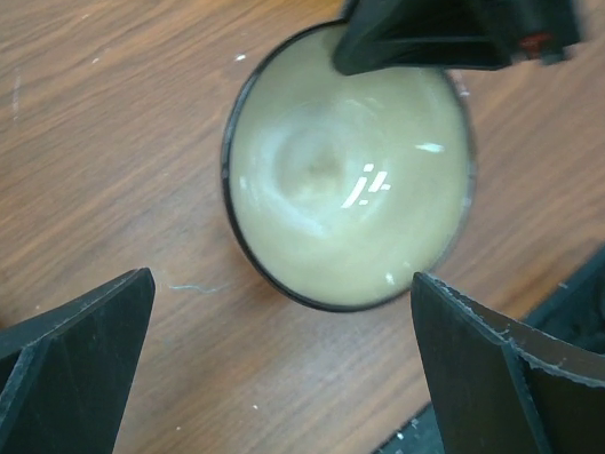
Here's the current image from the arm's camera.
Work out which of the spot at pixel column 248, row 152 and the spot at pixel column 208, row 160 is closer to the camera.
The spot at pixel column 248, row 152, by the look of it.
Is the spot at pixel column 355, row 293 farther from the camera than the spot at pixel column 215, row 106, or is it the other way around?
The spot at pixel column 215, row 106 sits farther back.
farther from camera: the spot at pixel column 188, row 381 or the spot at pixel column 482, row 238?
The spot at pixel column 482, row 238 is deeper.
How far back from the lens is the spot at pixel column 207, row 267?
Roughly 30.4cm.
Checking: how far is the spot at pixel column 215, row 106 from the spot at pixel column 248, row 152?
About 13.0cm.
